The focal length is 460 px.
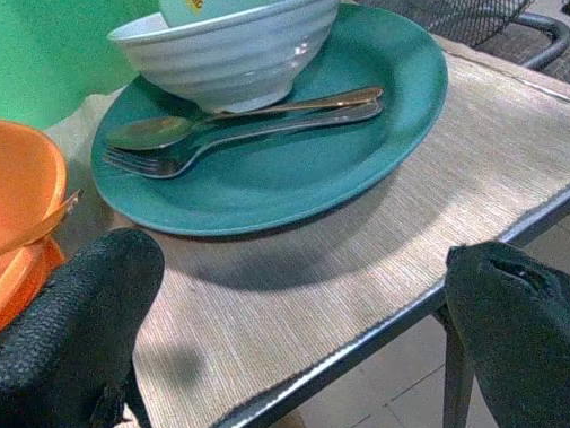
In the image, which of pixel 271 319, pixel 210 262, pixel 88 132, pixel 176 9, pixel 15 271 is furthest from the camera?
pixel 88 132

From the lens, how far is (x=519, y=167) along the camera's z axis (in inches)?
9.47

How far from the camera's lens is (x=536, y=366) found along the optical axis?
74 mm

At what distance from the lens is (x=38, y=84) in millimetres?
370

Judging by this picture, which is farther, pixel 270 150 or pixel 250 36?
pixel 270 150

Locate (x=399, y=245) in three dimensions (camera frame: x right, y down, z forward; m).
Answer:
(0.055, 0.016, 0.226)

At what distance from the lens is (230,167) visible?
277 millimetres

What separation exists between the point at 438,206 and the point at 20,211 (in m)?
0.231

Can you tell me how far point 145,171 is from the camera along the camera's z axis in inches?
10.73

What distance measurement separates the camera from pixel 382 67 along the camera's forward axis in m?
0.294

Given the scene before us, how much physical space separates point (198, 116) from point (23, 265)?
14.3cm

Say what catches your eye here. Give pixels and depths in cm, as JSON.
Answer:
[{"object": "spoon", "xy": [155, 132], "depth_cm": 27.9}]

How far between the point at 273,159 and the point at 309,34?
0.072 meters

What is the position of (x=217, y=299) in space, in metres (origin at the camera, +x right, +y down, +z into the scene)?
(-0.034, 0.043, 0.229)

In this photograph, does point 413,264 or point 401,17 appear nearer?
point 413,264

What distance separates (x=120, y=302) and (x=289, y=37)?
0.637 ft

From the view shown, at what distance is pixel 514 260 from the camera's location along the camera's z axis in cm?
8.7

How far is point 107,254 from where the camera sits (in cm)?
8.1
